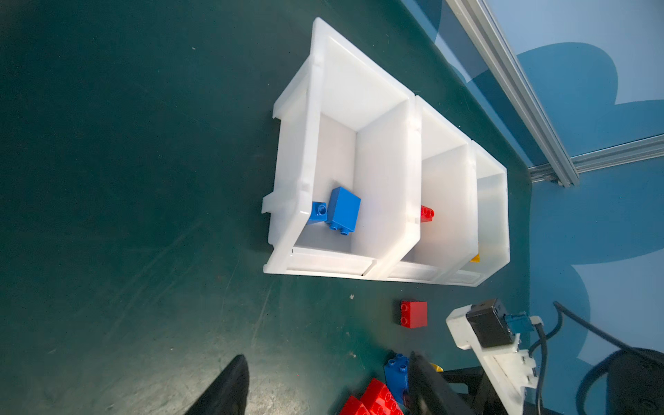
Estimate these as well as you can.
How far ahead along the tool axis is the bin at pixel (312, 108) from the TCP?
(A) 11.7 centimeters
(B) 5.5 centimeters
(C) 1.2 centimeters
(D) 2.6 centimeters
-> (A) 11.7 centimeters
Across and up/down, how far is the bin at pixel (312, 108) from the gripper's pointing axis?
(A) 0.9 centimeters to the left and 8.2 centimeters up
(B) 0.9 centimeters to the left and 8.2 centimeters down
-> (A) 0.9 centimeters to the left and 8.2 centimeters up
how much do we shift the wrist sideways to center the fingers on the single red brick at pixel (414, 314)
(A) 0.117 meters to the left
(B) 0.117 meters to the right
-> (B) 0.117 meters to the right
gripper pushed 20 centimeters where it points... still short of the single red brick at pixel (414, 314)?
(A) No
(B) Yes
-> (A) No
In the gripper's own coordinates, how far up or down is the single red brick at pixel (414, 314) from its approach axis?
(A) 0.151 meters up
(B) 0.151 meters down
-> (B) 0.151 meters down
